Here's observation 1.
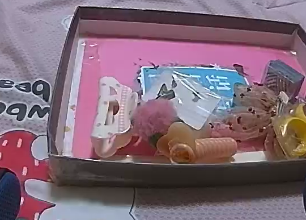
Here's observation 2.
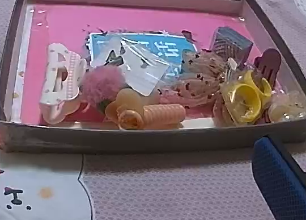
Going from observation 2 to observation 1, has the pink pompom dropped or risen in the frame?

dropped

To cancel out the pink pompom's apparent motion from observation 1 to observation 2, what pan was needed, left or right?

left

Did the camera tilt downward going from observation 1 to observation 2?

yes

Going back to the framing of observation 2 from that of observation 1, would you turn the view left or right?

right

